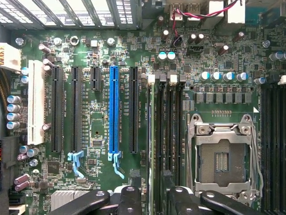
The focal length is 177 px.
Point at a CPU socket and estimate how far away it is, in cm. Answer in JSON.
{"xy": [221, 157], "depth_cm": 19.1}
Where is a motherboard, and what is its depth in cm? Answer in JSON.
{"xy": [96, 121], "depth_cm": 19.3}
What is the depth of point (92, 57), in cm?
19.4
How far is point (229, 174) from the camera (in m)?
0.190
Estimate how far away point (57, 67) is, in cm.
18.5
